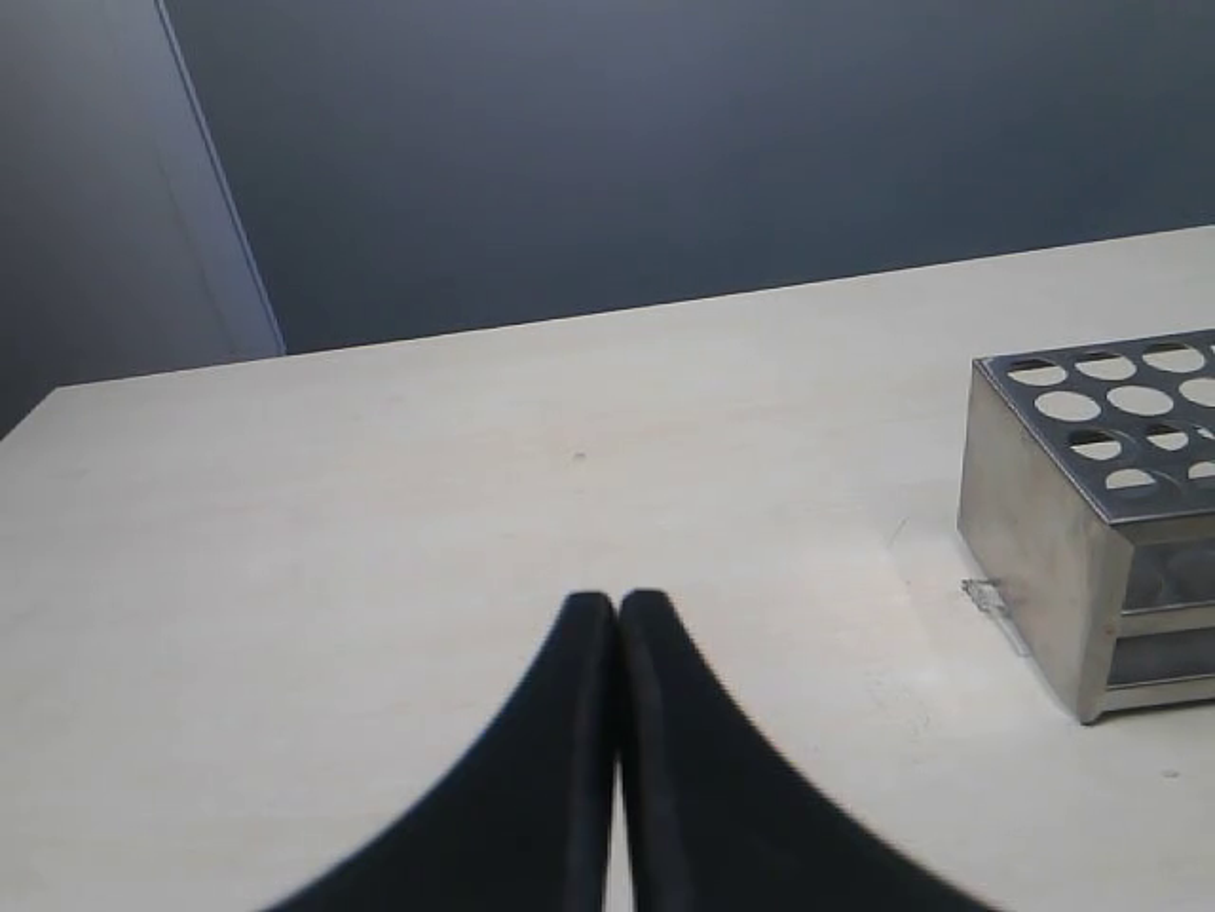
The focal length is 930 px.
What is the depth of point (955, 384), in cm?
56.1
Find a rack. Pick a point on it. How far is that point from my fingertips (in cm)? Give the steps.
Where the fingertips would meet: at (617, 663), depth: about 12.0 cm
Rack: at (1102, 515), depth: about 30.3 cm
Forward = object depth - fingertip depth = 30.3 - 12.0 = 18.3 cm
Right of the fingertips: about 15.9 cm
Down from the fingertips: about 0.1 cm
Total distance = sqrt(forward^2 + right^2 + down^2) = sqrt(18.3^2 + 15.9^2 + 0.1^2) = 24.2 cm
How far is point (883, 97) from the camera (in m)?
0.959
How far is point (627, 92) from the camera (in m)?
0.940
